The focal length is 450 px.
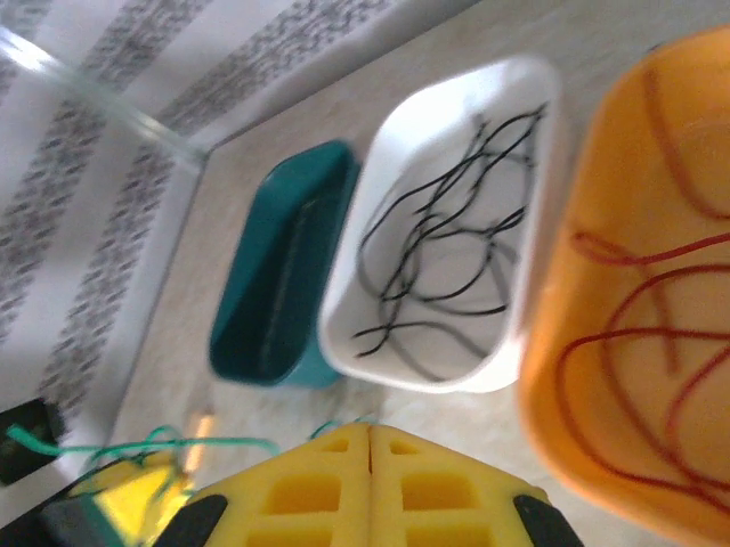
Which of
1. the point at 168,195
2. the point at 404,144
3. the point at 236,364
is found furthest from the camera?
the point at 168,195

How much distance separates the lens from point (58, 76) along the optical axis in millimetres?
727

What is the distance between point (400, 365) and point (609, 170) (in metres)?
0.20

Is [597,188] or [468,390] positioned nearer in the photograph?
[597,188]

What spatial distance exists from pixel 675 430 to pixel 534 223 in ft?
0.42

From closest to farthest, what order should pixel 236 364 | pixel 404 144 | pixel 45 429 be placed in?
1. pixel 45 429
2. pixel 404 144
3. pixel 236 364

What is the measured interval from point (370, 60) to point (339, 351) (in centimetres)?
44.6

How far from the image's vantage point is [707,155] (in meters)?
0.27

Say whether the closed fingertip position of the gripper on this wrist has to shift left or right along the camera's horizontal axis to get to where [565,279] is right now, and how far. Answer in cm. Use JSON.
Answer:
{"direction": "right", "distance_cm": 10.8}

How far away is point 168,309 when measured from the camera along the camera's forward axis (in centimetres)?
72.1

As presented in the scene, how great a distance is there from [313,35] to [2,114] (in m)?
0.50

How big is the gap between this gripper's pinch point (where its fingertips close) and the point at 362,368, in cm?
21.9

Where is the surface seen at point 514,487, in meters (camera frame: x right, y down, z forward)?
(0.022, 0.031, 0.066)

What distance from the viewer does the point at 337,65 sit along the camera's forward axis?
63.0cm

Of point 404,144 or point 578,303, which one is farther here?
point 404,144

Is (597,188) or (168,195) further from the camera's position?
(168,195)

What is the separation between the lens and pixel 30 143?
2.302ft

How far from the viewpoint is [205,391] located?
1.805 ft

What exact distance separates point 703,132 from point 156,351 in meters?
0.70

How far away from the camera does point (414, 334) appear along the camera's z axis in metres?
0.36

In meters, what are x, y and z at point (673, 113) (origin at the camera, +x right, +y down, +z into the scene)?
(0.182, -0.098, 0.262)

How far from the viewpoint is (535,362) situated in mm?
234

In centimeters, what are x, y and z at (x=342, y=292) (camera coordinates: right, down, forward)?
(-1.8, 1.1, 36.4)

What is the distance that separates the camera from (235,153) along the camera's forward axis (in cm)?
77.5

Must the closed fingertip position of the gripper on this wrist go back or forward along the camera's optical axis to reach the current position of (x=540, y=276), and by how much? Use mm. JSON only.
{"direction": "forward", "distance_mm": 168}

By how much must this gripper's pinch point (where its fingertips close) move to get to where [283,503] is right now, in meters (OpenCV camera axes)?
(-0.014, 0.000, -0.023)

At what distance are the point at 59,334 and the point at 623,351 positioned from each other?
780 mm
